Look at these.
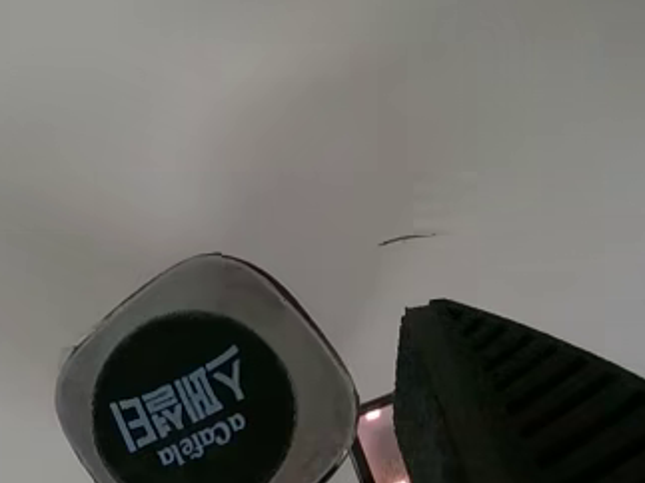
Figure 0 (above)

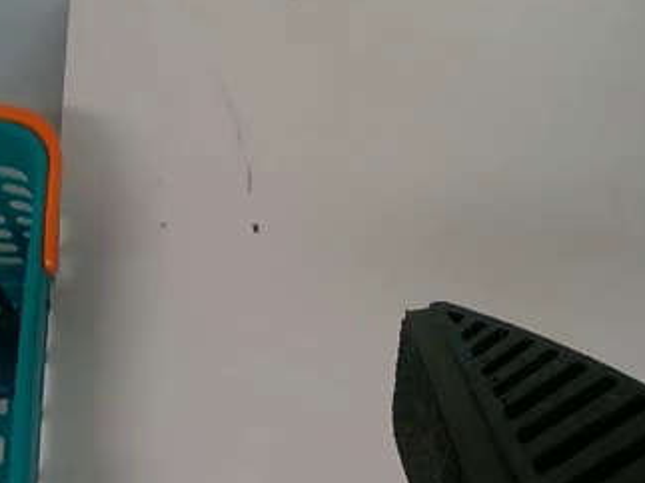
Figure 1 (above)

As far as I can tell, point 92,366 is 44.0 cm from the camera.
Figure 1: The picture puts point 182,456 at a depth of 42.1 cm.
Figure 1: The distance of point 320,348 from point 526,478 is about 37.4 cm.
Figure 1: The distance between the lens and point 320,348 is 45.7 cm.
